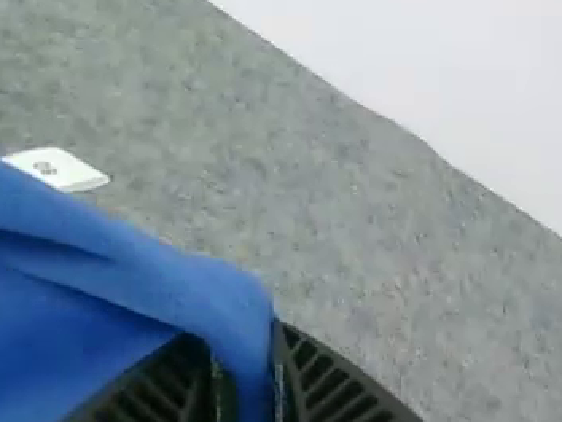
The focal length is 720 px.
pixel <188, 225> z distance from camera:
33.0 cm
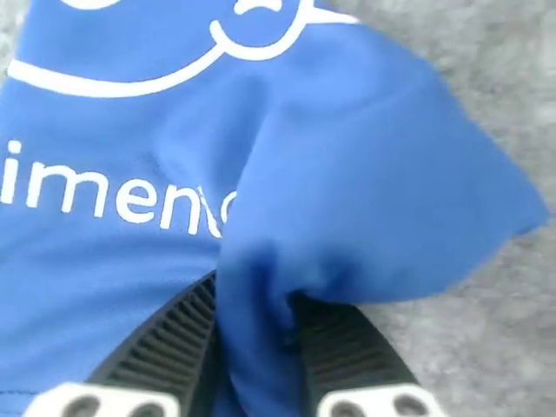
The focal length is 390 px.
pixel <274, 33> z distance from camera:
10.8 cm
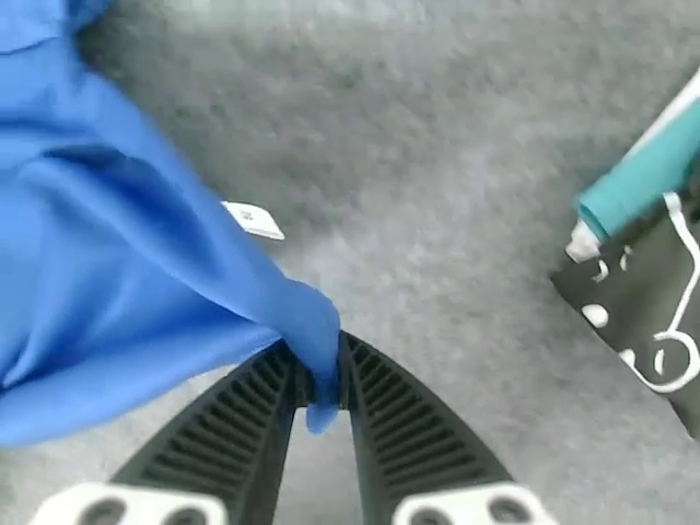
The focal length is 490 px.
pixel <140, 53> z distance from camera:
23.6 cm
